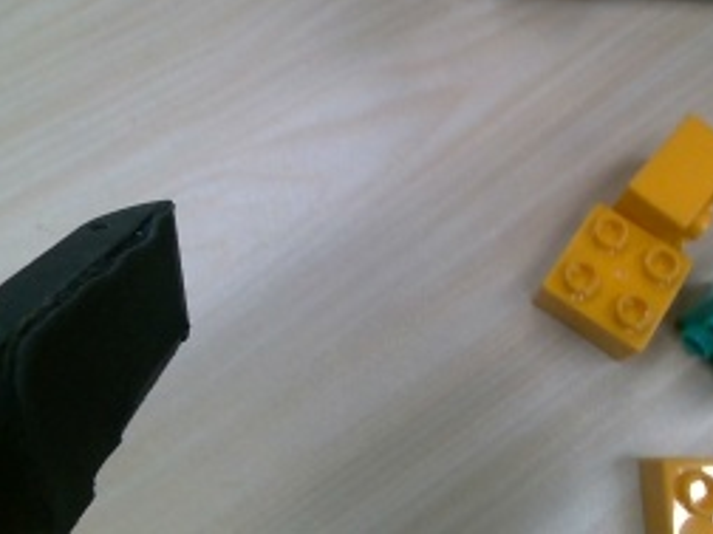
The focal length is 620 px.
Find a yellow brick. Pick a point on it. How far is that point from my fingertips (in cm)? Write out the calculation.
Where the fingertips would meet: pixel (468, 236), depth ≈ 11.4 cm
Yellow brick: pixel (609, 289), depth ≈ 17.0 cm
Ahead = object depth - fingertip depth = 17.0 - 11.4 = 5.6 cm
Right of the fingertips ≈ 4.4 cm
Down from the fingertips ≈ 1.9 cm
Total distance = √(ahead² + right² + down²) = √(5.6² + 4.4² + 1.9²) = 7.4 cm
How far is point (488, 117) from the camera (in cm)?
21.4
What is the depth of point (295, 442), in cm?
17.4
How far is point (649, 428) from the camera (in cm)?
17.4
